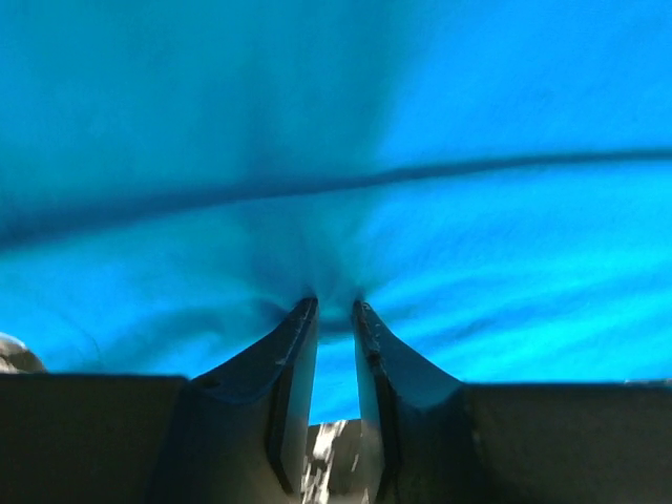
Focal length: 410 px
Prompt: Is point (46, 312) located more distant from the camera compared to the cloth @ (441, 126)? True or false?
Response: true

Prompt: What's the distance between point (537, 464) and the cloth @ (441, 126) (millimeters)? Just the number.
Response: 100

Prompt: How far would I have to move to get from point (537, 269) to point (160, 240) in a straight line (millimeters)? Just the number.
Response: 127

